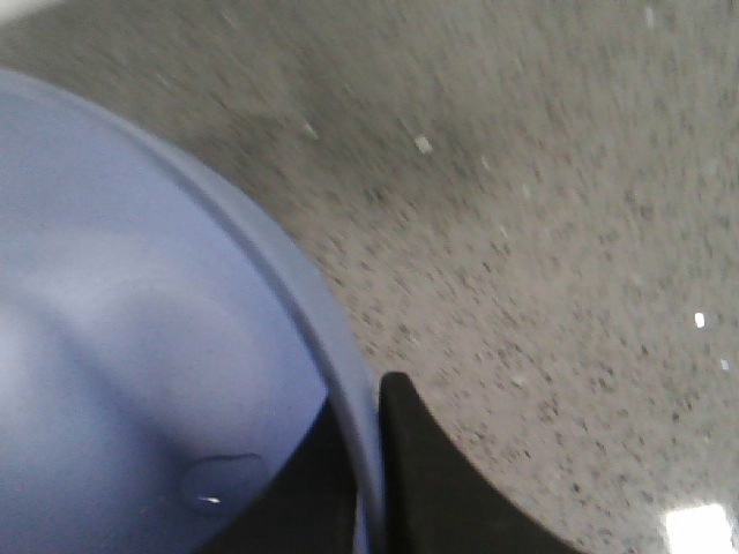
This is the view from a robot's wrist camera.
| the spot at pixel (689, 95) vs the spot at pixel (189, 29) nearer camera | The spot at pixel (689, 95) |
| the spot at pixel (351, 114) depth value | 252 mm |
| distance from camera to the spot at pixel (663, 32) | 230 mm |
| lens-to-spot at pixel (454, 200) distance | 241 mm |
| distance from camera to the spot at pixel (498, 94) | 241 mm |
